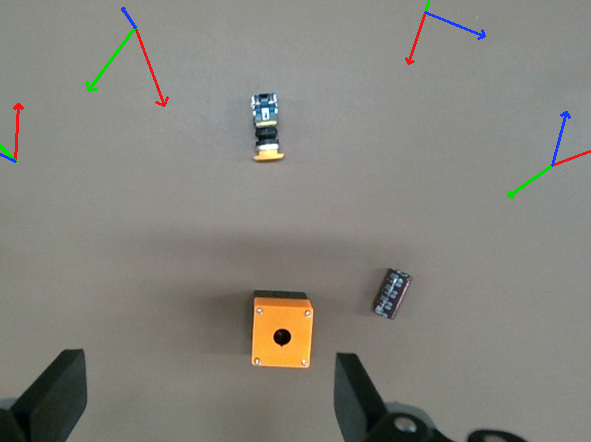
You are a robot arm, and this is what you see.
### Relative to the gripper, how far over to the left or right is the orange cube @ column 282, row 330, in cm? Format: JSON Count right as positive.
{"right_cm": 6.5}

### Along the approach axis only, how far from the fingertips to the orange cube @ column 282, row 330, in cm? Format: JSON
{"value_cm": 35.1}

